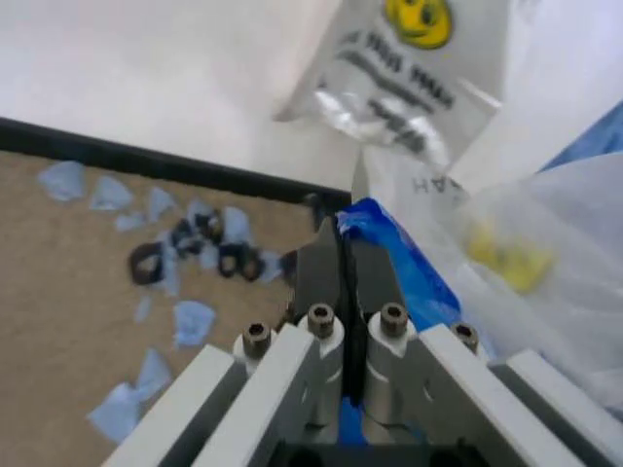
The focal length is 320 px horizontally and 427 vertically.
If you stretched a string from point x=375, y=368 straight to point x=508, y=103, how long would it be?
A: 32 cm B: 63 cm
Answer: B
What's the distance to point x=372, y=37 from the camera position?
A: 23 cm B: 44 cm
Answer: B
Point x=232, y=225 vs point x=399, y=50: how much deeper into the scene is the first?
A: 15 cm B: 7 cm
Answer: A
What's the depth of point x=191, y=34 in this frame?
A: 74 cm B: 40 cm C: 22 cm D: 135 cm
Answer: B
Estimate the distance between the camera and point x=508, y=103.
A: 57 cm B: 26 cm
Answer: A
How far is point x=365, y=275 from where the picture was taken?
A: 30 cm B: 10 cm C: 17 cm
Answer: B
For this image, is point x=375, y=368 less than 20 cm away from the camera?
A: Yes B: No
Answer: A
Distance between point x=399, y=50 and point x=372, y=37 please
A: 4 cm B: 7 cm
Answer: A
